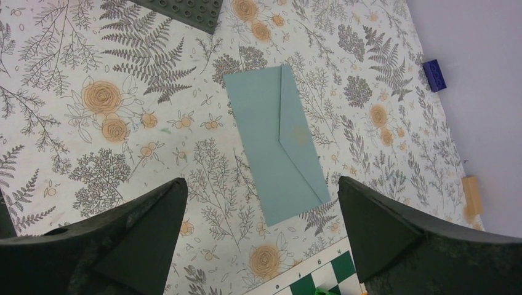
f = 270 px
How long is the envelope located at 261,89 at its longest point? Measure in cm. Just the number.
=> 21.9
